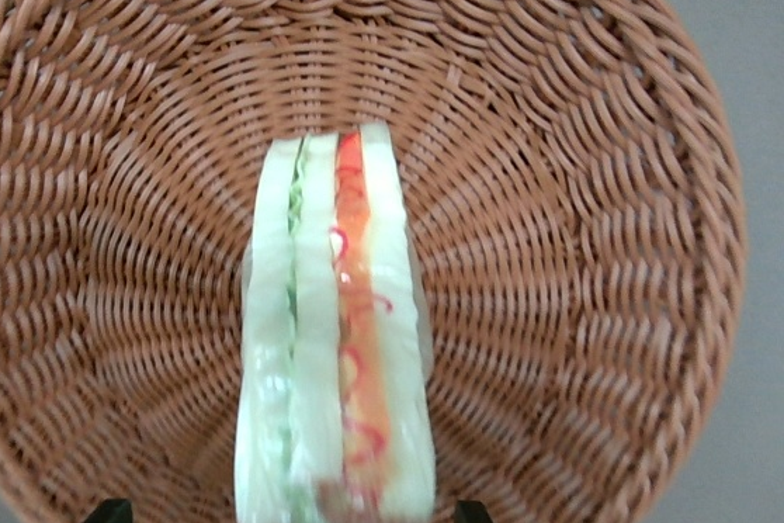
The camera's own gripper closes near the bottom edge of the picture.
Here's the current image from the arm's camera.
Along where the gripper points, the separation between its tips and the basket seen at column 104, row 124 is 8.0 centimeters.
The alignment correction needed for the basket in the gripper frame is 8.3 centimeters to the left and 12.7 centimeters up.
